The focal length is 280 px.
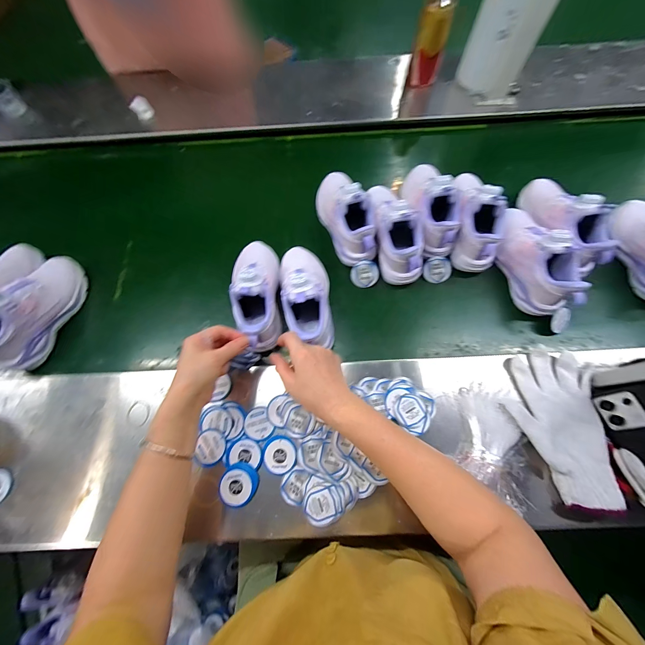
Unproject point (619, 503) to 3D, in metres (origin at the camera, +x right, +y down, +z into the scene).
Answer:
(0.373, 0.227, 0.350)

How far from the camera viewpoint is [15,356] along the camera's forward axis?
445 millimetres

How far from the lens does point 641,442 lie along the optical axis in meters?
0.37

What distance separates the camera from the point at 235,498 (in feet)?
1.26

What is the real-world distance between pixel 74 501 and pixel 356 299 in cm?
53.5

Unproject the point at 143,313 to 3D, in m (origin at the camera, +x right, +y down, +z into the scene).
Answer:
(-0.339, -0.018, 0.527)

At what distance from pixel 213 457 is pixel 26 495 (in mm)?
258

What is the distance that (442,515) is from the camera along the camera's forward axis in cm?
28.5

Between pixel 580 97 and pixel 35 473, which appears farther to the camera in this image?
pixel 580 97

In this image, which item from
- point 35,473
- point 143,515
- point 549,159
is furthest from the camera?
point 549,159

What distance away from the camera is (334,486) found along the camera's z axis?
38.3 cm

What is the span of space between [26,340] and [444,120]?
949 millimetres

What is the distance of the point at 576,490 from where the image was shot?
0.36 metres

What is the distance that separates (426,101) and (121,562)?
1.00 metres

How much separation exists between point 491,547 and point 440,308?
1.145 ft

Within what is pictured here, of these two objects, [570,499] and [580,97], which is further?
[580,97]

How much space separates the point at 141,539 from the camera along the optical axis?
0.30 metres

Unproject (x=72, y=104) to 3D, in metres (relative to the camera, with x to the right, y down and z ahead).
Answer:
(-0.586, -0.512, 0.655)

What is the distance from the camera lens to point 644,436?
37.1cm

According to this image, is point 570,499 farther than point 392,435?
Yes

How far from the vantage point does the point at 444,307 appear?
50.9cm

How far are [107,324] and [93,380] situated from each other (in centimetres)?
12.1

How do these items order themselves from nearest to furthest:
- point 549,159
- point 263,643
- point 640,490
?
point 263,643
point 640,490
point 549,159
